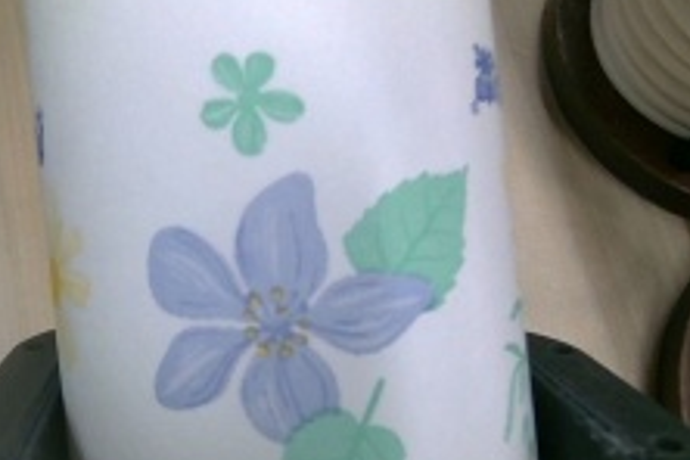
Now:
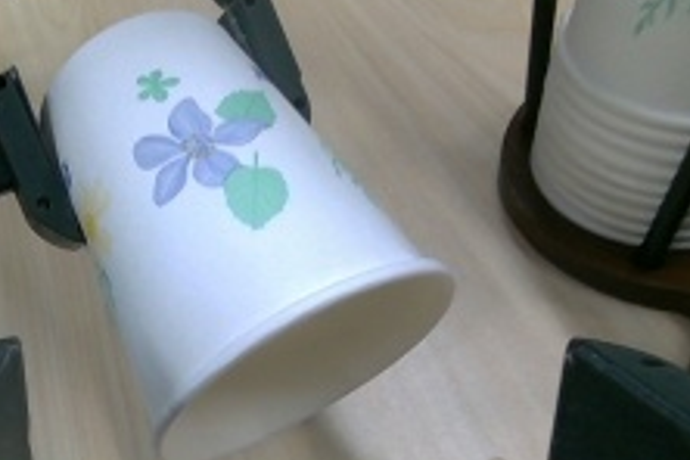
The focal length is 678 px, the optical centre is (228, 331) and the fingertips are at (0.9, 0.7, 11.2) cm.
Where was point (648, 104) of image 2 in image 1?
out of view
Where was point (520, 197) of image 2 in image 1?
[566, 45]
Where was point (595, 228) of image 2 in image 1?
[641, 106]
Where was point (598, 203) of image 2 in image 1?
[658, 81]
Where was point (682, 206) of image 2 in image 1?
out of view
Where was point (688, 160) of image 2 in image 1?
out of view
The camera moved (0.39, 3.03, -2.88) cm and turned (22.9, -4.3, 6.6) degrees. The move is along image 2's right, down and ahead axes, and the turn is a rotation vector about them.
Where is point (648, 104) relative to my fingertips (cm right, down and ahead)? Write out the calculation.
Match in image 1: out of view, so can't triangulate
Depth by eye ≈ 16.3 cm
Right of the camera = (x − centre x) × depth / focal length = (648 − 228) × 16.3 / 678 = 10.1 cm
Down from the camera = (y − centre y) × depth / focal length = (104 − 331) × 16.3 / 678 = -5.5 cm
From the fingertips = (right, down, depth) − fingertips = (10.1, -5.5, 16.3) − (0.9, 0.7, 11.2) = (9.2, -6.2, 5.1) cm
Between the fingers? no
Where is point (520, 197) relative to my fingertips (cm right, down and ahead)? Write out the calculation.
Match in image 1: (566, 45)
Lens distortion: small
With the camera's turn undone = (566, 45) rotated by (-22.9, 4.3, -6.6) degrees = (579, 289)
Parallax in y = 289 − 197 = 92 px
Pixels from centre = 289 − 331 = -42 px
Depth = (focal length × move down − pixels from centre × move ahead) / parallax = (678 × 3.03 − (-42) × (-2.88)) / 92 = (2054.34 − 120.96) / 92 = 1933.38 / 92 = 21.0 cm
Right of the camera = (x − centre x) × depth / focal length = (520 − 228) × 21.0 / 678 = 9.0 cm
Down from the camera = (y − centre y) × depth / focal length = (197 − 331) × 21.0 / 678 = -4.2 cm
From the fingertips = (right, down, depth) − fingertips = (9.0, -4.2, 21.0) − (0.9, 0.7, 11.2) = (8.1, -4.9, 9.8) cm
Between the fingers? no
